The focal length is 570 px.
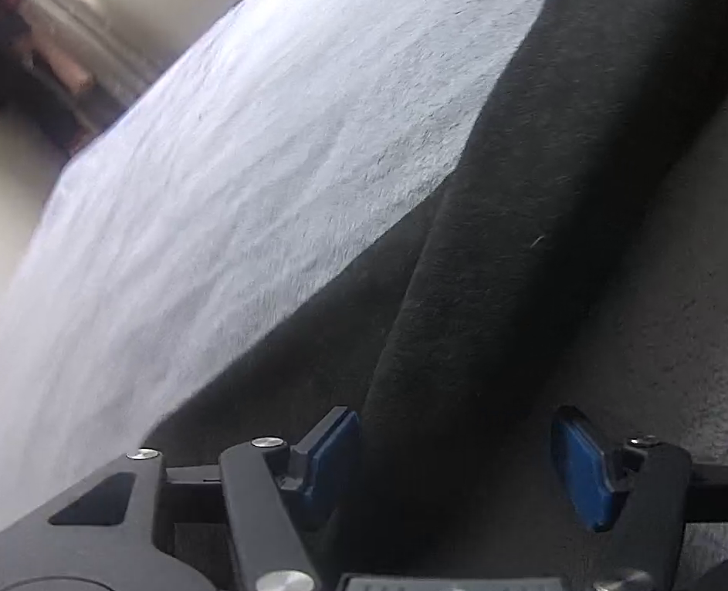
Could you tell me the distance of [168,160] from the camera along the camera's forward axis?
2.380 feet

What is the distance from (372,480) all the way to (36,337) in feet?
2.678

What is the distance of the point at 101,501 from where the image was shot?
0.254 feet

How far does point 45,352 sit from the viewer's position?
2.255 feet

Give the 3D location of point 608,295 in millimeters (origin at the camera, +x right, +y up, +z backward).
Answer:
(78, 0, -173)

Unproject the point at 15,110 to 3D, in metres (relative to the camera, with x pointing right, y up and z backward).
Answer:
(-1.590, 0.787, -2.125)

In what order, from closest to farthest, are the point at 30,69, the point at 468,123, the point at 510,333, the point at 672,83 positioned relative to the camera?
the point at 510,333 → the point at 672,83 → the point at 468,123 → the point at 30,69

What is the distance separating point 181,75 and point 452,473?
4.113 ft

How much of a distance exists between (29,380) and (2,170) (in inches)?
73.43

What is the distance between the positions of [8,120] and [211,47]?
66.91 inches

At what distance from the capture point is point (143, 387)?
1.271 ft

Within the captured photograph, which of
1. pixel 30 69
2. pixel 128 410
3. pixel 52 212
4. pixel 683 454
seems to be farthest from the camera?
pixel 30 69

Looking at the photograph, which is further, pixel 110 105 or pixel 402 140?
pixel 110 105

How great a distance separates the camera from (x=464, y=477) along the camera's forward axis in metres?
0.142

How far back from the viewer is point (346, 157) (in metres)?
0.359

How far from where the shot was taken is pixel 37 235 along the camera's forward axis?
142.5cm

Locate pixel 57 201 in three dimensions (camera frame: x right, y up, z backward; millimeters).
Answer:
(-877, 252, -1446)

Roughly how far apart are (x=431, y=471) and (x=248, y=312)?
0.214 metres

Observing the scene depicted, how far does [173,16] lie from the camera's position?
7.256 feet

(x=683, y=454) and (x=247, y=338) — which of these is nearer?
(x=683, y=454)

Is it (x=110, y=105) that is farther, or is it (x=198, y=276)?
(x=110, y=105)

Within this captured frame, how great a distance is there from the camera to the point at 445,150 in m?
0.284

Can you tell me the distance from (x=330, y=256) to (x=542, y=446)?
184 mm
